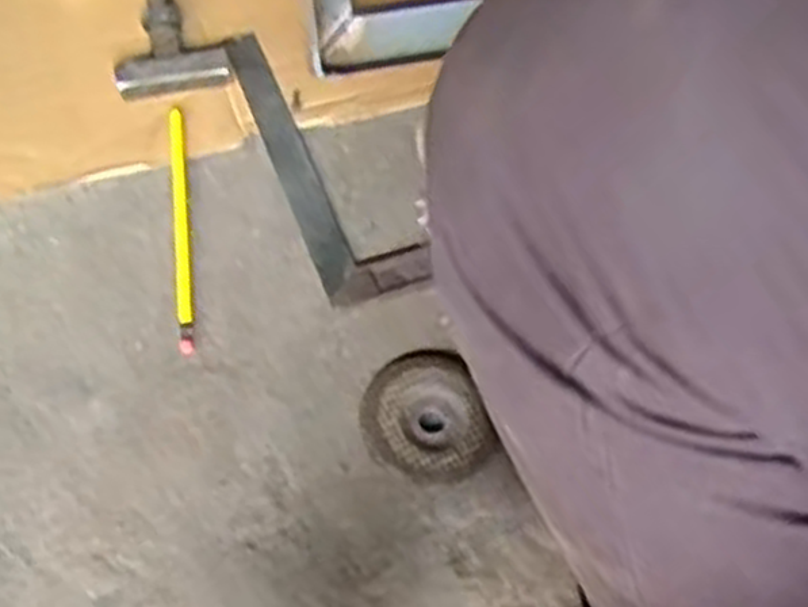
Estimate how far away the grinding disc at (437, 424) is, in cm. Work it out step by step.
Opposite edges: (359, 423), (492, 423)
Actual span: about 8.0 cm
Apparent span = 492 - 359 = 133 px
Focal length: about 1080 px
Distance from the camera = focal length * actual span / apparent span = 1080 * 8.0 / 133 = 65.0 cm
